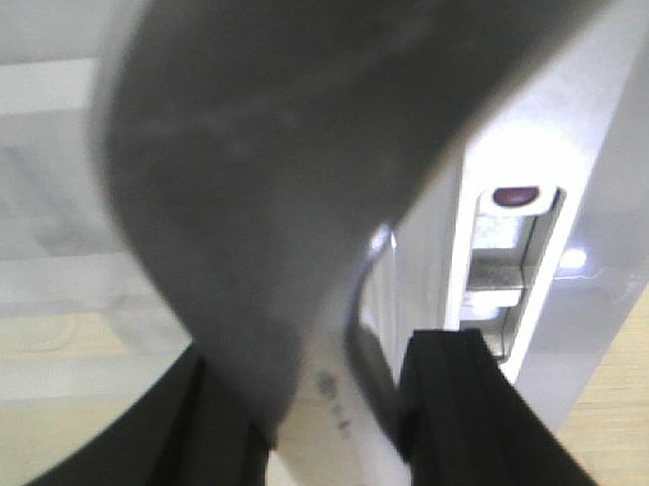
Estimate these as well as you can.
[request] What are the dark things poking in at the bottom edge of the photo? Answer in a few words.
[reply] The gripper's fingers
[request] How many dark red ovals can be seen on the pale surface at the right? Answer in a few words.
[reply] Just one
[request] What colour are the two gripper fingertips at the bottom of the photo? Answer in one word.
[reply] Black
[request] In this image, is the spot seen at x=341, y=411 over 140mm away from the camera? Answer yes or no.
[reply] no
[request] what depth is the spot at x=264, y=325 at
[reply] 84mm
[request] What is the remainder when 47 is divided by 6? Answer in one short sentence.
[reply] The remainder is 5.
